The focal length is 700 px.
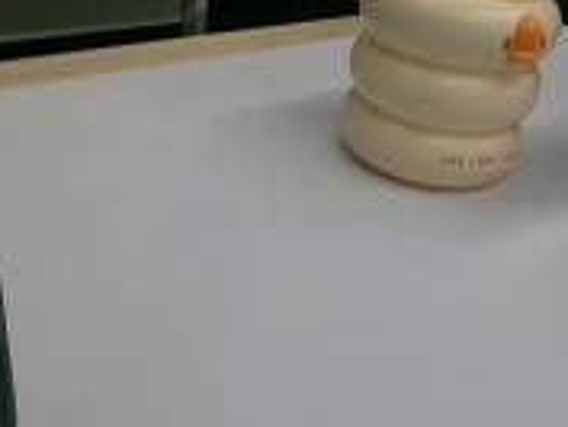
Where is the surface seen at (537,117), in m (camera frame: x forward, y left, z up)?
(0.503, -0.182, 0.069)

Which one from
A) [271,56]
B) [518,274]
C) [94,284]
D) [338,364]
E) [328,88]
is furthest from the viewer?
[271,56]

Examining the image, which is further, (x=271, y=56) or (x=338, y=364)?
(x=271, y=56)

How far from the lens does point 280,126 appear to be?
1.385 ft

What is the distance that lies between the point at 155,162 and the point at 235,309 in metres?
0.13

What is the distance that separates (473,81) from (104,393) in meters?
0.23

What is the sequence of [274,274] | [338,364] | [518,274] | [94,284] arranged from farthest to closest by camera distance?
[518,274], [274,274], [94,284], [338,364]

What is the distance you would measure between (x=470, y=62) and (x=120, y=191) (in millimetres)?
177

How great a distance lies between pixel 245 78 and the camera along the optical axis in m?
0.48

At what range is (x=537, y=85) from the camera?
14.36 inches

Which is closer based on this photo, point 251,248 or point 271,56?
point 251,248

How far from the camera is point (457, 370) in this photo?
25.2 centimetres

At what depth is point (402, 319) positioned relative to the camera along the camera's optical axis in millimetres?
274

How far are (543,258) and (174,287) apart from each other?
0.18m

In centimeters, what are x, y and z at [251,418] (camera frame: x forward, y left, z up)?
(21.9, 1.0, -6.6)

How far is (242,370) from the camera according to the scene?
237 millimetres

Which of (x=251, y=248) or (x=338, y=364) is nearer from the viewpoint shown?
(x=338, y=364)

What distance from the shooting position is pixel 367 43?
364 mm

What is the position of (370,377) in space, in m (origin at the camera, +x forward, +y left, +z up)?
(0.243, -0.031, -0.058)

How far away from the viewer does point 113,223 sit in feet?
1.01

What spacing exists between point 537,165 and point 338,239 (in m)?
0.17

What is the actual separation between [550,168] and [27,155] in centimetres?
30.1

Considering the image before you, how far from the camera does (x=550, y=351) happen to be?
0.27 meters
